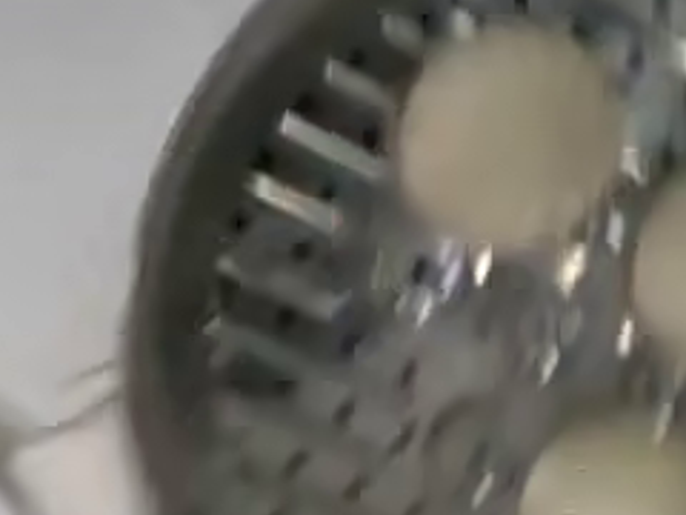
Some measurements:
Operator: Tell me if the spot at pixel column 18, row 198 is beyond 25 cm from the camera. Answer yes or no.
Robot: Yes
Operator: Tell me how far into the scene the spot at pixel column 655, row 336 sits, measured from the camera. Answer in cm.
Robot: 34.4 cm from the camera.
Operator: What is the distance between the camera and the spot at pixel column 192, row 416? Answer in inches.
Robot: The camera is 12.5 in from the spot at pixel column 192, row 416.
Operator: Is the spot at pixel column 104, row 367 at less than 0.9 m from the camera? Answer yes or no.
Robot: Yes
